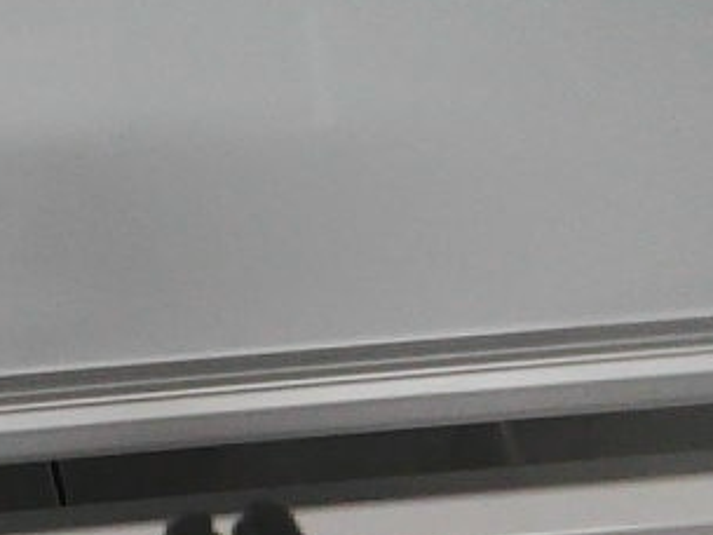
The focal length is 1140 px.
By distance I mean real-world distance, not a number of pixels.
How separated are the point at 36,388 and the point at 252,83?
68 mm

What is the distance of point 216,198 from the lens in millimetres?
208

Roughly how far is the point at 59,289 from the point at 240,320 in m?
0.036

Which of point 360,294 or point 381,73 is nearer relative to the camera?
point 381,73

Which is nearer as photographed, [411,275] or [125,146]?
[125,146]

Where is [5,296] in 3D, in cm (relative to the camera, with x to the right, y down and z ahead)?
(-6.7, 0.6, 21.4)

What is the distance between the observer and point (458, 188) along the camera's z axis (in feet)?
0.708

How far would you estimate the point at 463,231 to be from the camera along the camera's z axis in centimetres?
22.1

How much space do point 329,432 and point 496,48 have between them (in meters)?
0.074

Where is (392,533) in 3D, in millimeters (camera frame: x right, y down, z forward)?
(7, 55, 241)

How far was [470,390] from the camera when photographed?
210mm

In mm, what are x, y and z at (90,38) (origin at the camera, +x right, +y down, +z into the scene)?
(-44, -38, 185)

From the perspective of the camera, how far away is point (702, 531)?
0.811 ft

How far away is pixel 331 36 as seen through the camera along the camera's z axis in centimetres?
19.3

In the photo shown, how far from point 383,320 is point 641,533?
7.1cm

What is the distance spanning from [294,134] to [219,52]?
21mm

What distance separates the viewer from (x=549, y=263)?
0.759ft

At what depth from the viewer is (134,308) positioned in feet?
0.726

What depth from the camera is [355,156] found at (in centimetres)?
20.8
